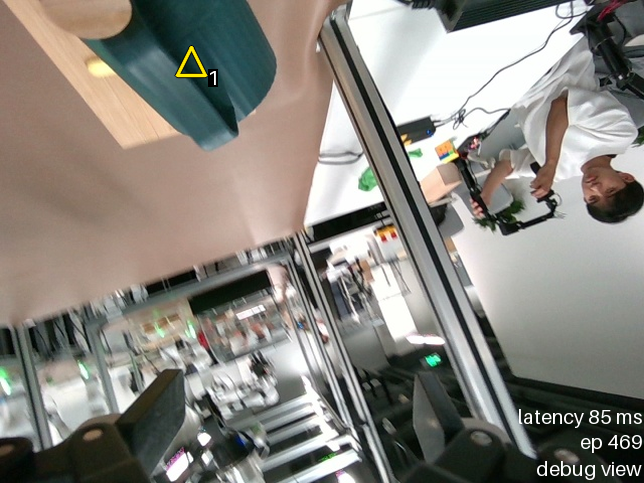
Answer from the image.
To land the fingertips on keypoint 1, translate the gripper 5 centimetres to the left, 15 centimetres up and 3 centimetres forward.
